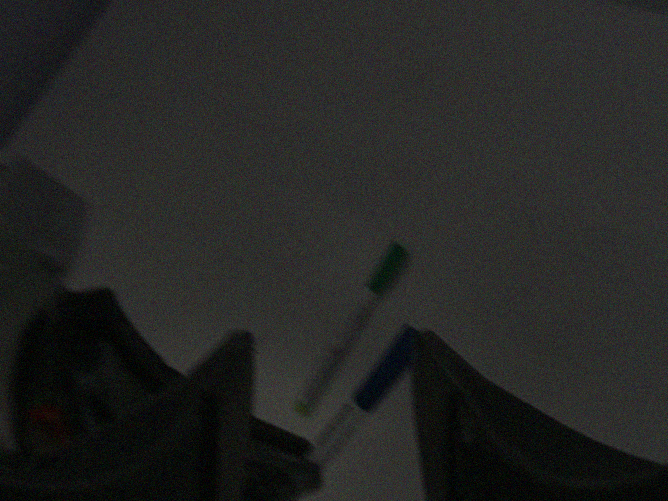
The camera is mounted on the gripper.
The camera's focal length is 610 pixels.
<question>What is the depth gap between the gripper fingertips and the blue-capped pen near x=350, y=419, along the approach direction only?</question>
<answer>1.3 inches</answer>
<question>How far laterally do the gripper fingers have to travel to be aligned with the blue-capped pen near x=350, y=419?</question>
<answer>0.3 inches to the right</answer>
